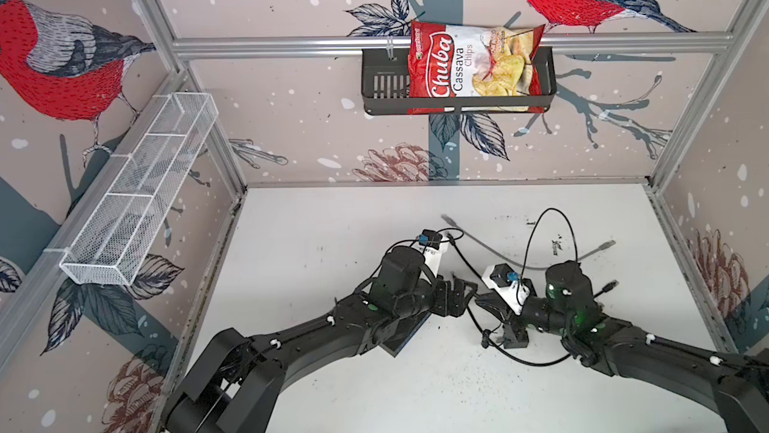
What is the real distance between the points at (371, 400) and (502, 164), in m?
0.731
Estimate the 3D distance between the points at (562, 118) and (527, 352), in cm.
61.0
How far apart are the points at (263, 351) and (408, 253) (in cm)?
28.9
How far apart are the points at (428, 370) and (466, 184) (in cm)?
58.0
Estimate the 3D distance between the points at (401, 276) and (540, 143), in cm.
70.7
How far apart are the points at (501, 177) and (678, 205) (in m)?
0.485
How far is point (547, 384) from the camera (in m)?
0.875
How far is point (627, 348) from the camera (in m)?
0.600
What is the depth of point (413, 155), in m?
1.233
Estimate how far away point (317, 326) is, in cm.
56.5
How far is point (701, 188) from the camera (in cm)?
109.3
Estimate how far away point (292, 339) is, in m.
0.521
